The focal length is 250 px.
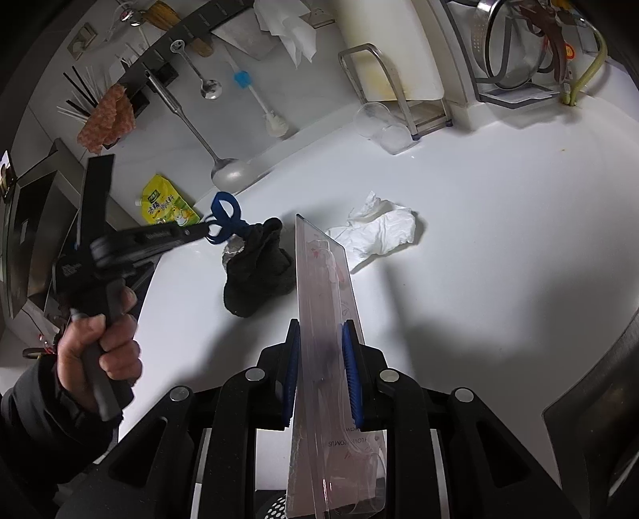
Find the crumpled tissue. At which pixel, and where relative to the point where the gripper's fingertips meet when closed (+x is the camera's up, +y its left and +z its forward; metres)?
(380, 234), offset (0.072, -0.055, 0.097)

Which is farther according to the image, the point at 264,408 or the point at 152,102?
the point at 152,102

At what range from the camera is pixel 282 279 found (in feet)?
0.827

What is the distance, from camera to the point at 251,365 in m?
0.226

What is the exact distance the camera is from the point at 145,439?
0.043 meters

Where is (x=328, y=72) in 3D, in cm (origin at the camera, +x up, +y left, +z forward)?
(43.4, -1.6, 40.2)

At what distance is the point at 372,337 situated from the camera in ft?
0.610

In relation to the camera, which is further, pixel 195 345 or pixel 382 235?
pixel 195 345

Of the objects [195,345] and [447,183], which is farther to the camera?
[195,345]

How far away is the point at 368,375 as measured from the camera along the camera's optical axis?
79mm

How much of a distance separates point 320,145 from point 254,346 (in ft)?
1.410

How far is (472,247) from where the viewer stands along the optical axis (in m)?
0.184

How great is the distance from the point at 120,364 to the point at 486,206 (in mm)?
361

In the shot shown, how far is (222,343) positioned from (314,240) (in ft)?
0.603

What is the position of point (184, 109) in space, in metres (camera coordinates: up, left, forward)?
(0.356, 0.299, 0.388)

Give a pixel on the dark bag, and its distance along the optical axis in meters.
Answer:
(255,271), 0.257 meters

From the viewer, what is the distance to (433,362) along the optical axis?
15.1 centimetres

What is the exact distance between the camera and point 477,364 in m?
0.133

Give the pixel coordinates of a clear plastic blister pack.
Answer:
[325, 287]

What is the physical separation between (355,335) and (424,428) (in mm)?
59
